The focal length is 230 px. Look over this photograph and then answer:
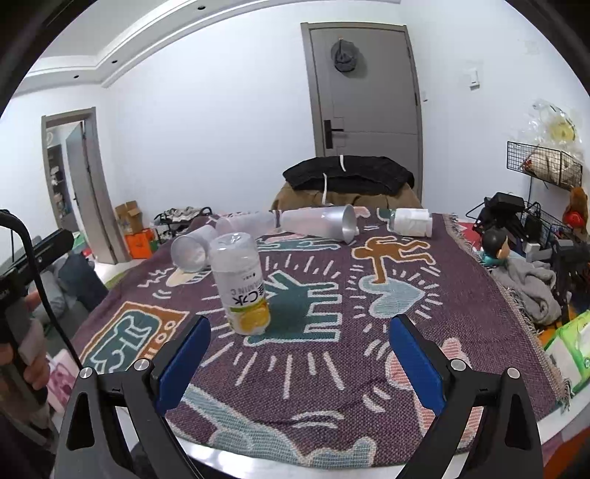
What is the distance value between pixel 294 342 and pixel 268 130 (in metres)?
1.79

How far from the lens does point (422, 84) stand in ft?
3.85

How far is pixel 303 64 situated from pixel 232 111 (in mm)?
712

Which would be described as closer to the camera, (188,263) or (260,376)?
(260,376)

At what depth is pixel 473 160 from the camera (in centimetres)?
83.1

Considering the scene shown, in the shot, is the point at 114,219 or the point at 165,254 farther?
the point at 114,219

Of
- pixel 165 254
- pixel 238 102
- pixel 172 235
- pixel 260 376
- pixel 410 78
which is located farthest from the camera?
pixel 172 235

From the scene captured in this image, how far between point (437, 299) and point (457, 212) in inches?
44.69

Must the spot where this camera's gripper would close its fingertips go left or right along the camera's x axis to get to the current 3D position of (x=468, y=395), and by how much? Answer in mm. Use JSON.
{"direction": "right", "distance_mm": 53}

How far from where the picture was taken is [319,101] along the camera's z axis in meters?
1.47

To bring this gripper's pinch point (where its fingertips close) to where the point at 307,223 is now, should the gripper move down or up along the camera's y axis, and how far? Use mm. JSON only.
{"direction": "up", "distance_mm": 108}

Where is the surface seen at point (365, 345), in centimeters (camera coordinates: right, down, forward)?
(8.2, 11.2, 25.3)

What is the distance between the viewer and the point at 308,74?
4.487 ft

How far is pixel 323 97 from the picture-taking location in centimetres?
144.9

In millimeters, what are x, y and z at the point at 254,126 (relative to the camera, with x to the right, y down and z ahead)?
(-365, -1049, 1643)

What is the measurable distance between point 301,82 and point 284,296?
5.768 feet

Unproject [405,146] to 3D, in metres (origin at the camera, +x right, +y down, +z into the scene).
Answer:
(0.859, -0.858, 1.529)

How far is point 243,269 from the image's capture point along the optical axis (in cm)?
25.4

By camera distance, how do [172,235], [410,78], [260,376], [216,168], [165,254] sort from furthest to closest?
[172,235] → [216,168] → [410,78] → [165,254] → [260,376]

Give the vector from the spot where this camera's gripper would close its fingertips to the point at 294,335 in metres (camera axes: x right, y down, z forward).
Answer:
(-0.006, 0.072, 0.155)

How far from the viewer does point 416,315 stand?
0.28m

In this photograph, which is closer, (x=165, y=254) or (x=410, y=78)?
(x=165, y=254)

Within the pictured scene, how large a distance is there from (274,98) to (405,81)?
3.499 ft

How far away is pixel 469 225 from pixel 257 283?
0.63m

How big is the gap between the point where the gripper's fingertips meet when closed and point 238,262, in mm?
143

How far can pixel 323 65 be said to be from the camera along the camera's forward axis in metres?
1.31

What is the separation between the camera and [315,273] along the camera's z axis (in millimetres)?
413
